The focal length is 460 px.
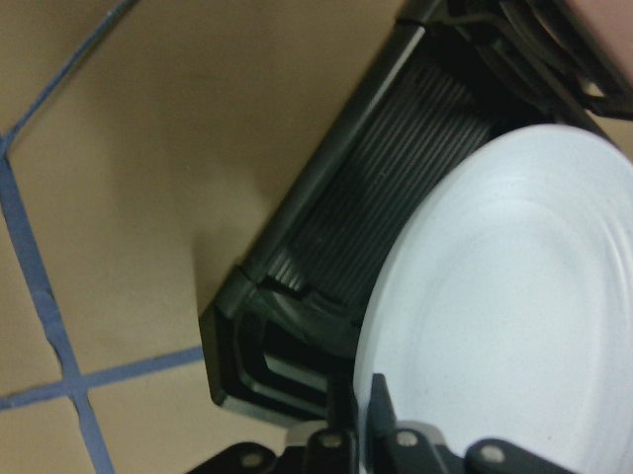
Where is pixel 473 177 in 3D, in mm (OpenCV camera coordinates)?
(55, -22, 163)

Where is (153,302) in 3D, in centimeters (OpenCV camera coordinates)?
(-9.1, 3.5, 25.1)

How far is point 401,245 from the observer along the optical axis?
0.149 metres

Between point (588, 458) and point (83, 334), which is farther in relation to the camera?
point (83, 334)

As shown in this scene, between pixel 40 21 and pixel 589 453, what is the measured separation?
12.54 inches

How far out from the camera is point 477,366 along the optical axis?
19.0 cm

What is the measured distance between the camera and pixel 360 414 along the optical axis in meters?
0.134

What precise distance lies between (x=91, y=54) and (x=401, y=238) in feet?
0.536

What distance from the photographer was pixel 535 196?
0.188m

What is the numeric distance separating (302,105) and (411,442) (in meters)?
0.182

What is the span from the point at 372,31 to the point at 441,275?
14.3cm

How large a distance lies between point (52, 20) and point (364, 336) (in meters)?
0.188

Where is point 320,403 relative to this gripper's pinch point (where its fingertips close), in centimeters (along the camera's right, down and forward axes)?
(-1.2, 2.1, 5.9)

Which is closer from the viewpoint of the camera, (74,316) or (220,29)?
(220,29)

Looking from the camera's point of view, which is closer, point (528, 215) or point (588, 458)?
point (528, 215)

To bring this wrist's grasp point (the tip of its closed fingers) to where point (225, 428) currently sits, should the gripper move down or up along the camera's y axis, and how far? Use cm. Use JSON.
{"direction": "down", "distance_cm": 6.4}

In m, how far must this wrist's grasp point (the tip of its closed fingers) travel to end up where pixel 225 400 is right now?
0.067

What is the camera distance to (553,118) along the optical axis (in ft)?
0.854

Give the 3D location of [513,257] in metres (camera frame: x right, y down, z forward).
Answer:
(0.082, 0.008, 0.192)

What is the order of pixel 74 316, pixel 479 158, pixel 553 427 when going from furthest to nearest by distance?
pixel 74 316 → pixel 553 427 → pixel 479 158

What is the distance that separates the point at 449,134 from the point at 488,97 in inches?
1.22

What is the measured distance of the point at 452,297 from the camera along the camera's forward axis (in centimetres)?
18.1

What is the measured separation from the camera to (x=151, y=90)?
219 mm

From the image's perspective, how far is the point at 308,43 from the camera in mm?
235

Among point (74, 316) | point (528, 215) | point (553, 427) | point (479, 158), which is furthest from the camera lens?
point (74, 316)

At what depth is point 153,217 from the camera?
0.237m

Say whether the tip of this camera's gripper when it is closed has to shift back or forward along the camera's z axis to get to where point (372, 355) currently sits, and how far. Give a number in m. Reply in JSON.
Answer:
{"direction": "back", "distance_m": 0.023}
